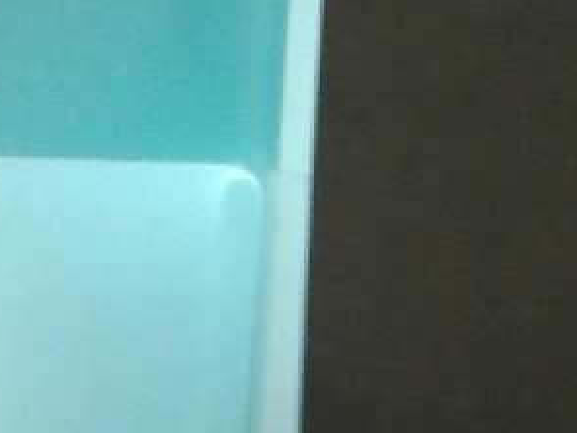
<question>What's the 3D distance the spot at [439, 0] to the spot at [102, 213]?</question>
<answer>Approximately 16.1 inches.</answer>
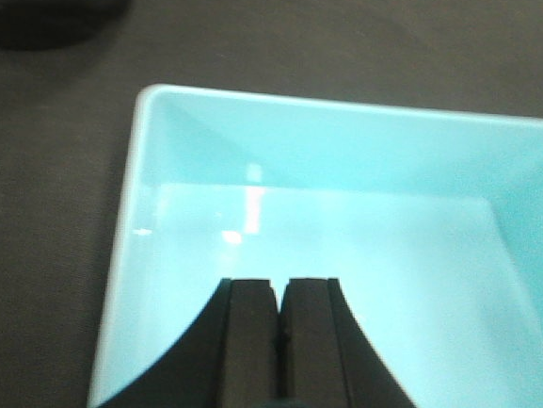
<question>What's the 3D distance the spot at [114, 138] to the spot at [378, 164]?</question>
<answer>Approximately 8.4 inches.</answer>
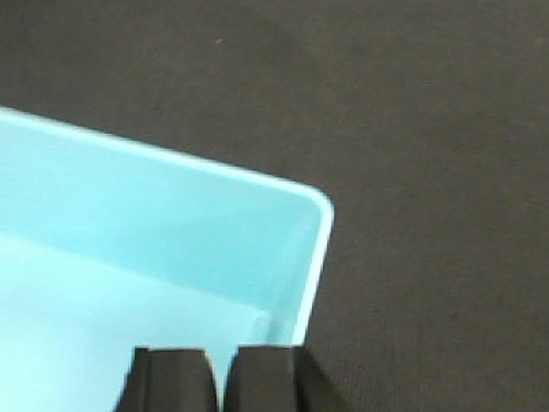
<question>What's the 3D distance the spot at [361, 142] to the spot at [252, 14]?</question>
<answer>Approximately 5.9 inches.</answer>
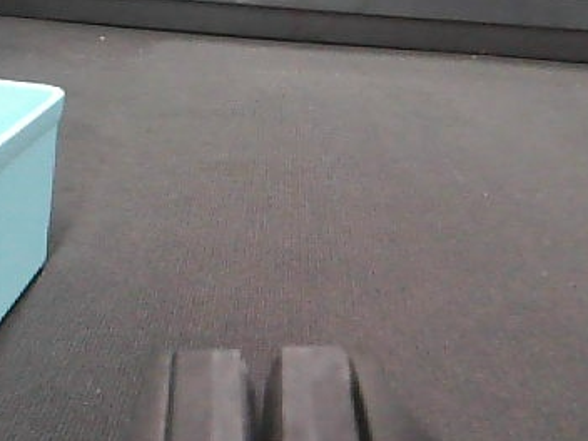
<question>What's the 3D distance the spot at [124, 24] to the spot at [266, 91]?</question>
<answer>Approximately 12.0 inches.</answer>
